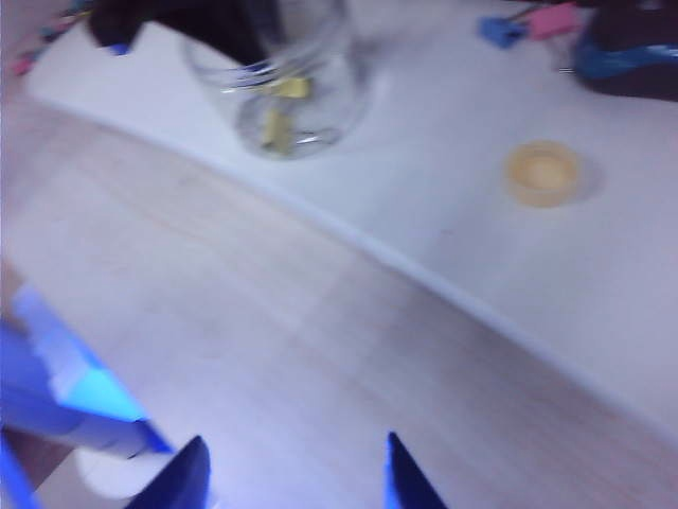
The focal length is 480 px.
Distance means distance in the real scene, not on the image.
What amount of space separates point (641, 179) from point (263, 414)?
235mm

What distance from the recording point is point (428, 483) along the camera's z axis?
82 mm

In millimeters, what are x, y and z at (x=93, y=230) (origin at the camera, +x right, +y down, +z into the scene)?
(-217, -19, 418)

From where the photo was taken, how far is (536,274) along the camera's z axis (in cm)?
21.8

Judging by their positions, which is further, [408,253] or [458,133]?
[458,133]

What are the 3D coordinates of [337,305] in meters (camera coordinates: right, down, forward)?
(-0.005, 0.034, 0.308)

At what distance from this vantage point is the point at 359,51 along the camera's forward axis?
0.339m

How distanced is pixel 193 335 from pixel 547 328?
0.748 ft

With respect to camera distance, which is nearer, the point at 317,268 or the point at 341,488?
the point at 341,488

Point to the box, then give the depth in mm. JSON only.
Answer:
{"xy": [319, 106], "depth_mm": 321}

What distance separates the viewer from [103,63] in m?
0.444

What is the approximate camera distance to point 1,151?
0.531m

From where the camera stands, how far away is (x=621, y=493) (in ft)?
0.705

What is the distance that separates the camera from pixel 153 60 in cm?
41.9

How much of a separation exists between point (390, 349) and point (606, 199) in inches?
5.41

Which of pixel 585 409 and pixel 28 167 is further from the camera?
pixel 28 167

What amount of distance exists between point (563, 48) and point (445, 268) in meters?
0.158

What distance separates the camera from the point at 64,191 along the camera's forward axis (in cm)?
45.8
